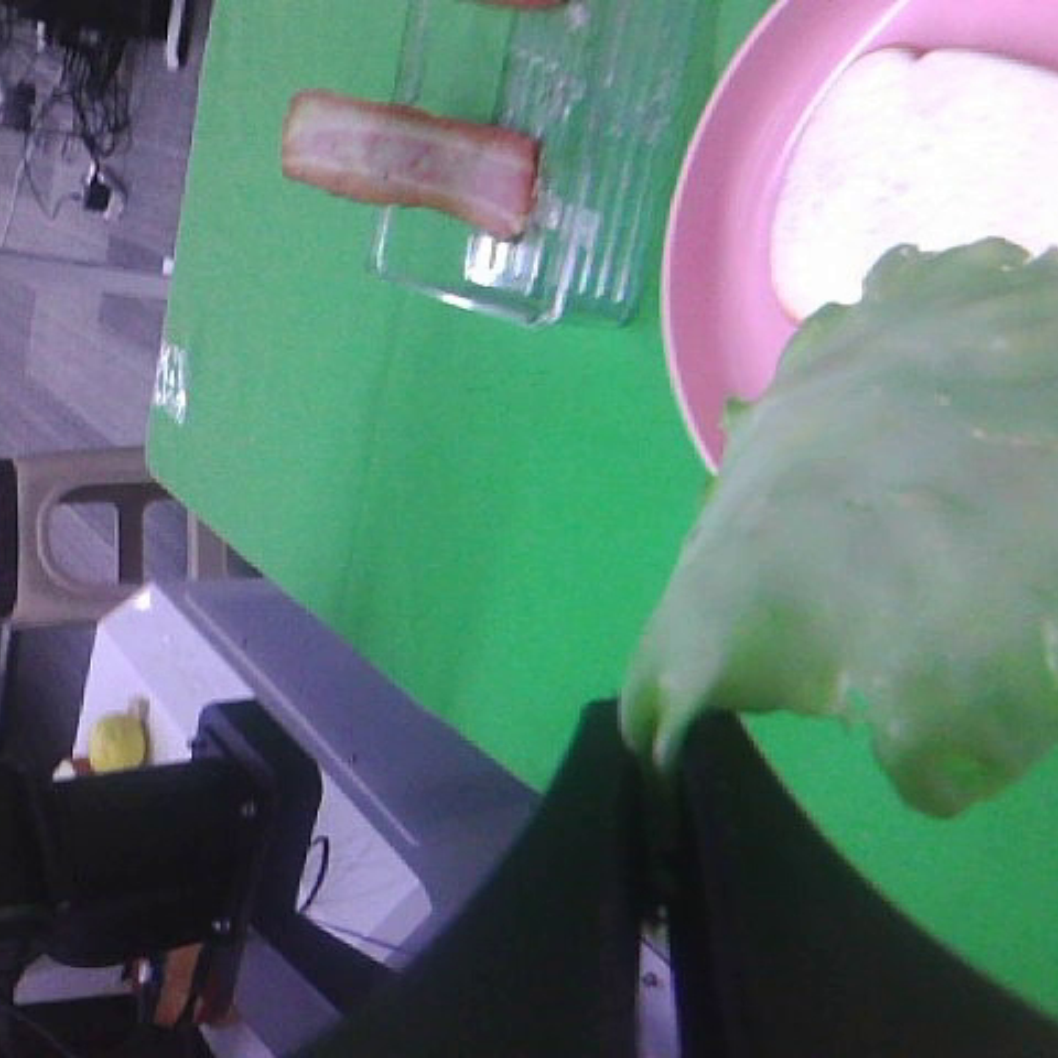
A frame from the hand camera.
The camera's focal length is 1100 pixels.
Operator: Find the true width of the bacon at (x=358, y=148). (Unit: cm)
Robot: 4.2cm
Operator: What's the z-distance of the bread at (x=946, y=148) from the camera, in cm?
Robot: 32.6cm
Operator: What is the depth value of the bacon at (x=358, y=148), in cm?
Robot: 48.2cm
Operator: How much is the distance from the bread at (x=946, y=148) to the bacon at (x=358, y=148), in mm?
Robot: 268mm
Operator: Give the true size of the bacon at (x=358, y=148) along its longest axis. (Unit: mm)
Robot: 113mm
